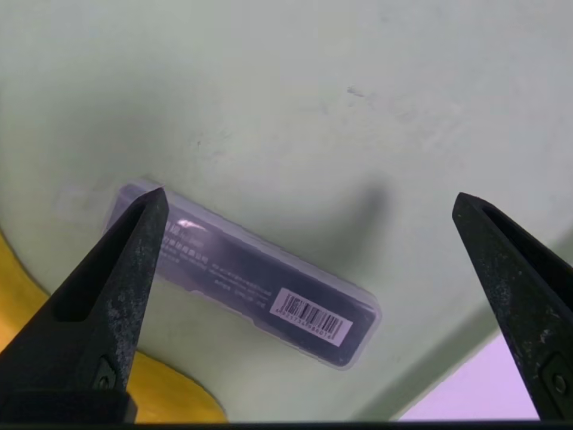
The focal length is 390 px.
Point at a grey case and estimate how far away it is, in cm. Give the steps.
Location: (249, 281)
Edge pixels: (242, 314), (277, 247)
Size in the image = sqrt((277 - 242)^2 + (314 - 247)^2) = 76 px
Actual size ≈ 3.3 cm
Distance from the camera = focal length * actual size / size in the image = 390 * 3.3 / 76 = 16.9 cm
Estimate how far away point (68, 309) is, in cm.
7.9
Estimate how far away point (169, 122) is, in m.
0.17
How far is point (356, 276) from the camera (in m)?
0.17
